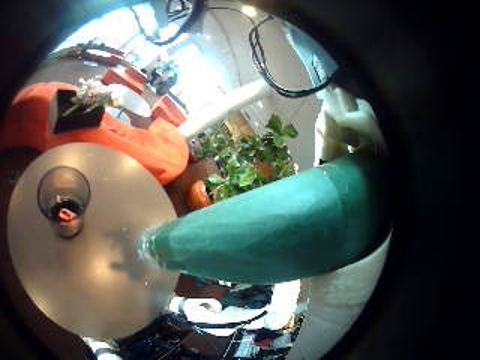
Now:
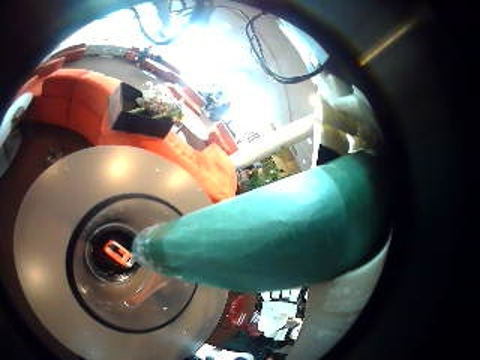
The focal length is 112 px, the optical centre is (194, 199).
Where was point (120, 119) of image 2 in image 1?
[59, 122]
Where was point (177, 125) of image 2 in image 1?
[118, 108]
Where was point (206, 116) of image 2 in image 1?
[151, 91]
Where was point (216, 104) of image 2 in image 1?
[162, 78]
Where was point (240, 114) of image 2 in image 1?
[189, 85]
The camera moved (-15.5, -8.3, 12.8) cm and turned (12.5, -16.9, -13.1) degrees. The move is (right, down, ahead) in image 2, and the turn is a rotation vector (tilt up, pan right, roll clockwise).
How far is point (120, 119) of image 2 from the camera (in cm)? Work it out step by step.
Match in image 1: (59, 122)
Lens distortion: too large to triangulate
Depth: about 39.8 cm
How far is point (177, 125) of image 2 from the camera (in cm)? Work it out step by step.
Match in image 1: (118, 108)
Lens distortion: too large to triangulate
Depth: about 202.7 cm
